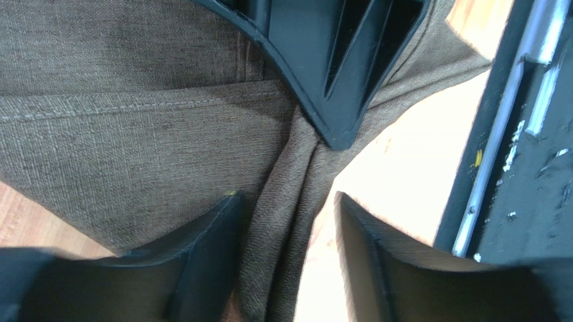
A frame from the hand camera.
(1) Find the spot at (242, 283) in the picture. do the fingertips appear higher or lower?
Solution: higher
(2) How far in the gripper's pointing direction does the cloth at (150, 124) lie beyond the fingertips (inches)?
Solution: 0.9 inches
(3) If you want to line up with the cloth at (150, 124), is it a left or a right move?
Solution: left
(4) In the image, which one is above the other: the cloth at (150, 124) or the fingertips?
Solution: the cloth at (150, 124)
